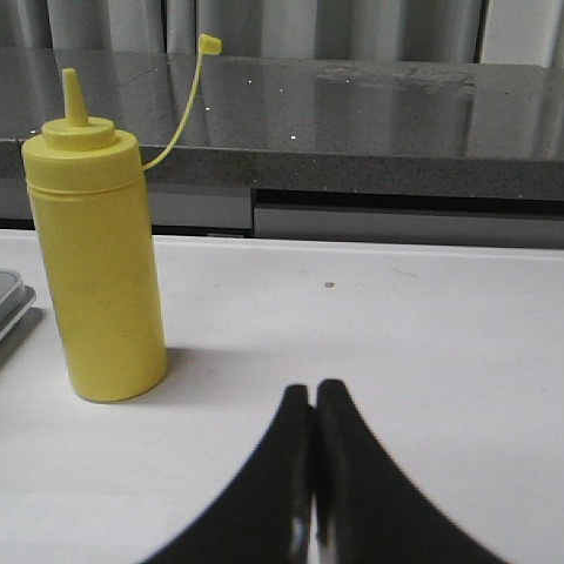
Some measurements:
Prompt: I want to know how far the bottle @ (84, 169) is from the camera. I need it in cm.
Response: 30.1

